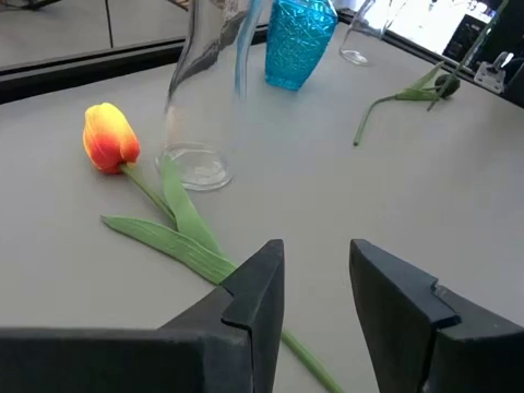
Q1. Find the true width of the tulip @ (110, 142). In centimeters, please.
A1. Around 3.1 centimeters across.

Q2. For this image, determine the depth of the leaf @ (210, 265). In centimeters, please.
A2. It's roughly 20.4 centimeters from the lens.

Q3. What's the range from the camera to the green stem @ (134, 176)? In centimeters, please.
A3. Around 23.6 centimeters.

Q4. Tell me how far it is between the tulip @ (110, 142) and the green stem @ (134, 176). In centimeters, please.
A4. About 2.6 centimeters.

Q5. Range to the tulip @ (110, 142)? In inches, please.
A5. Roughly 8.8 inches.

